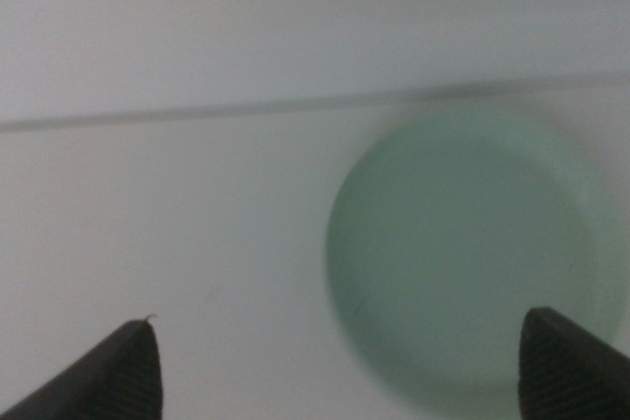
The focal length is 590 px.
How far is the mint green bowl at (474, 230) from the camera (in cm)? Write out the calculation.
True span ≈ 19.4 cm
Edges: (360, 354), (586, 163)
Span in the image = √((586 - 360)² + (354 - 163)²) = 296 px
Depth = focal length · true span / span in the image = 590 · 19.4 / 296 = 38.7 cm
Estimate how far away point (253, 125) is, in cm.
39.5
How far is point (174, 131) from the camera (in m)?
0.393
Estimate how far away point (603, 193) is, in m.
0.385
